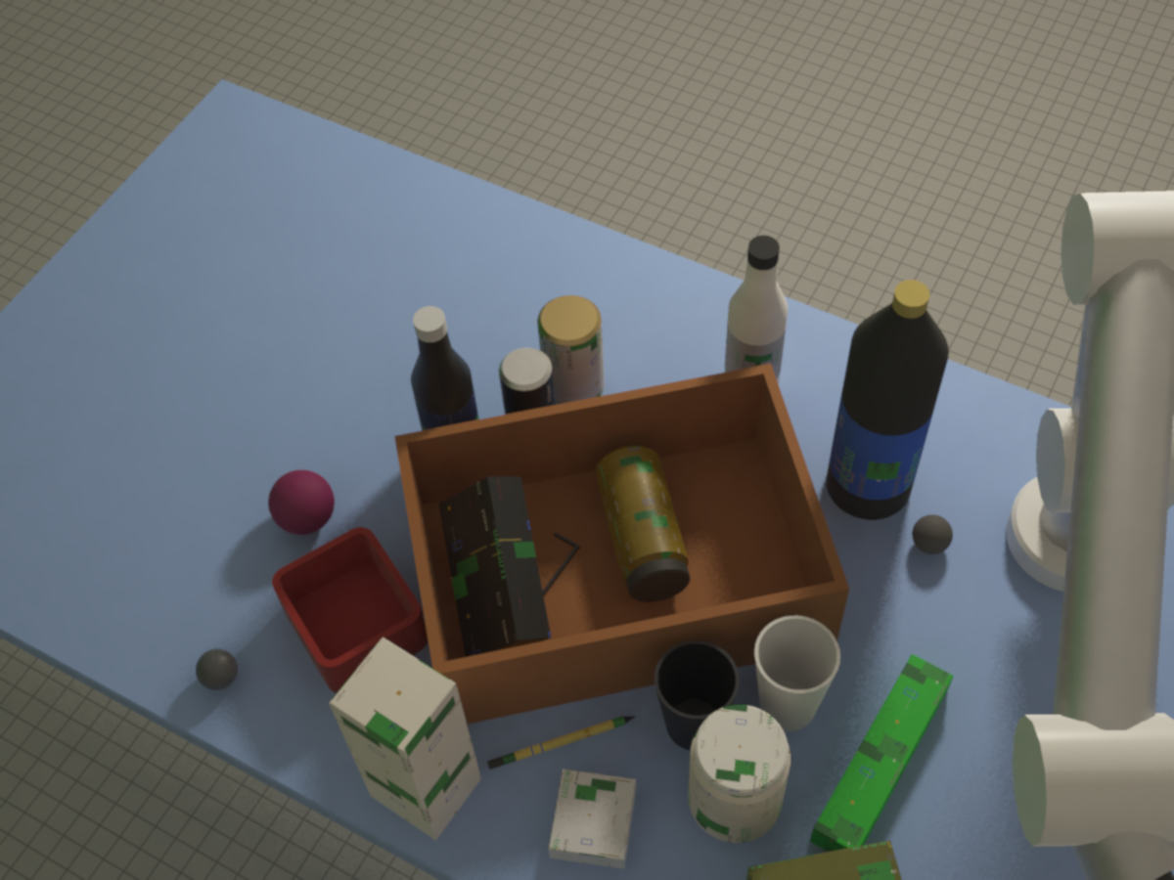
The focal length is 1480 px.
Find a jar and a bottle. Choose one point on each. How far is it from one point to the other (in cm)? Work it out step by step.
Jar: pixel (643, 523), depth ≈ 144.2 cm
Bottle: pixel (886, 406), depth ≈ 134.8 cm
Offset in the image plane ≈ 24.5 cm
Depth offset = 144.2 − 134.8 = 9.4 cm
Total distance = √(offset in the image plane² + depth offset²) = √(24.5² + 9.4²) = 26.2 cm
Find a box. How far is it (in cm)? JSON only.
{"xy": [408, 737], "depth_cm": 117.4}
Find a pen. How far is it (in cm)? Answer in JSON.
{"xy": [559, 741], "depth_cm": 138.6}
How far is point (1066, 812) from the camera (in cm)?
106.9
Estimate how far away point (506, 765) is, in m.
1.384
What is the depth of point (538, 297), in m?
1.692
